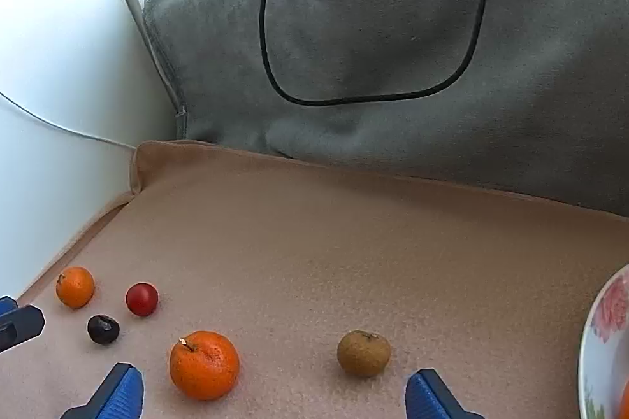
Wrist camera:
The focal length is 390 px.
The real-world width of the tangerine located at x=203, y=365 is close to 4.1 cm.
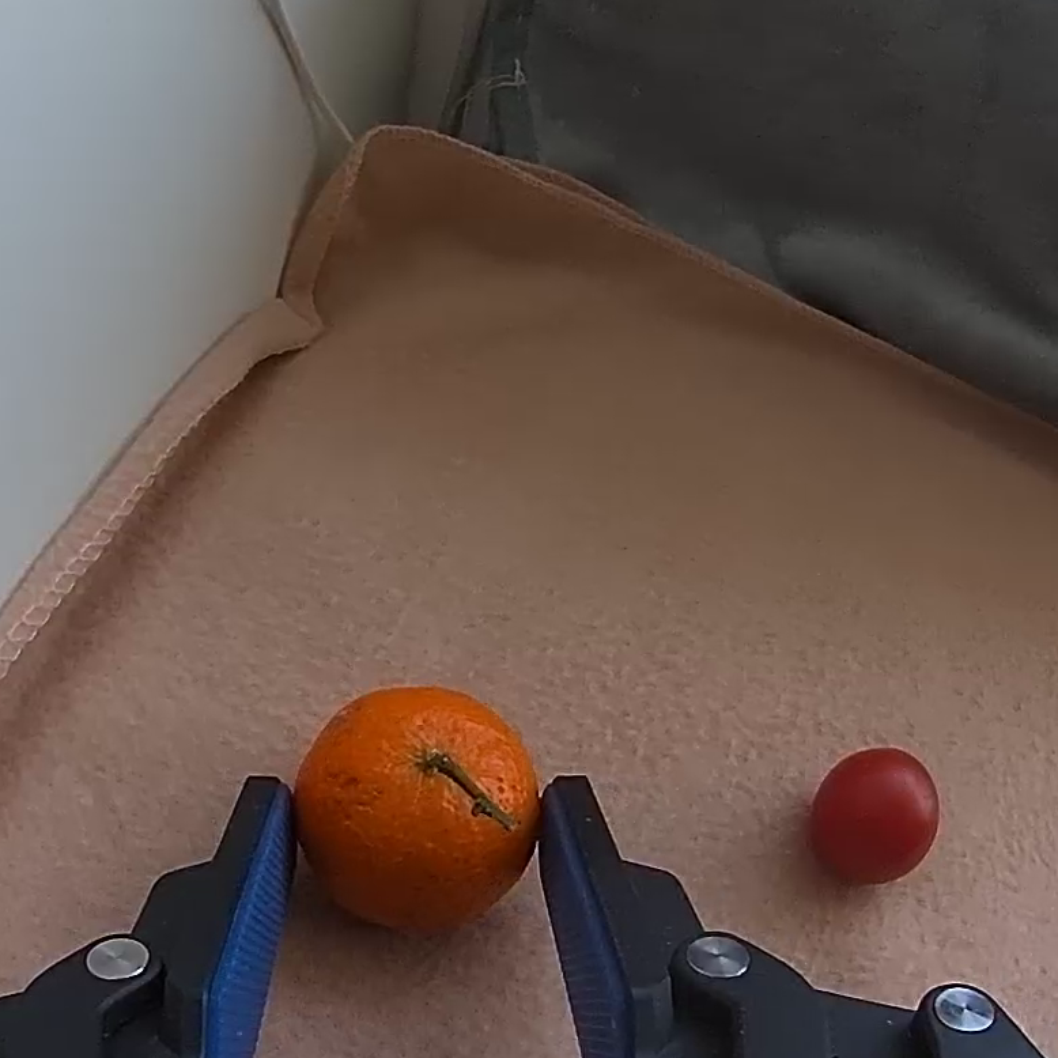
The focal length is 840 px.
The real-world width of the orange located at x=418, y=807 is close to 3.4 cm.
